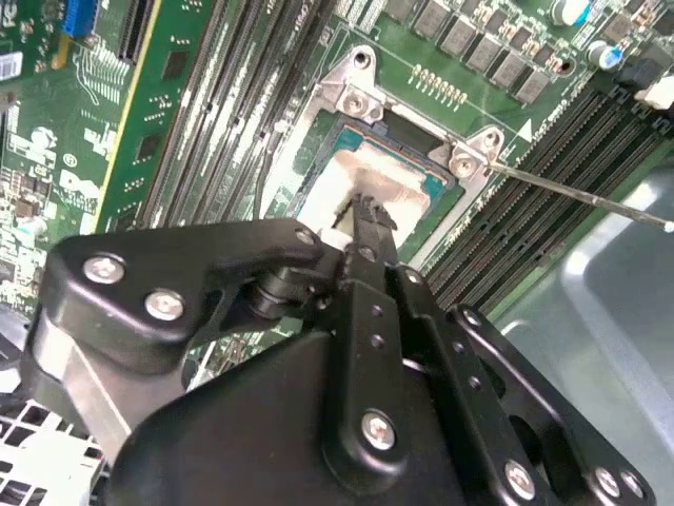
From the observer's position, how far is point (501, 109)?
148 mm

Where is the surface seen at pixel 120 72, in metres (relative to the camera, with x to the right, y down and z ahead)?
(-0.075, -0.063, 0.145)

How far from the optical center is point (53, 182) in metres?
0.170

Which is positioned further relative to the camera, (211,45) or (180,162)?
(180,162)

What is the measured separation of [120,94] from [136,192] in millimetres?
35

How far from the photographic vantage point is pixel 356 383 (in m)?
0.069

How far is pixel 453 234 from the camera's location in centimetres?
17.8

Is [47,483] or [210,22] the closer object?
[210,22]

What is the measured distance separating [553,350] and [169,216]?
0.552 ft

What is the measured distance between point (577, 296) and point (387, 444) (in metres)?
0.145

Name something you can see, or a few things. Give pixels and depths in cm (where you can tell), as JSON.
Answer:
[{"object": "thin wire locking lever", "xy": [590, 201]}, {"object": "cpu", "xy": [339, 179], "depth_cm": 15.8}]

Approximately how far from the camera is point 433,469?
2.71 inches

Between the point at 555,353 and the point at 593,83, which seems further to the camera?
the point at 555,353

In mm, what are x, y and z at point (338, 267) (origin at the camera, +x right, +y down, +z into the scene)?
(1, 5, 118)

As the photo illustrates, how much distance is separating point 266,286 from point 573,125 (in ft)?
0.399

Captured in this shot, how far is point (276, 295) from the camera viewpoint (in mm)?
106

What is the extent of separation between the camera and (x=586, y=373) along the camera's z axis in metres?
0.153

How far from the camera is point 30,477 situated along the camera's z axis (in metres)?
0.218
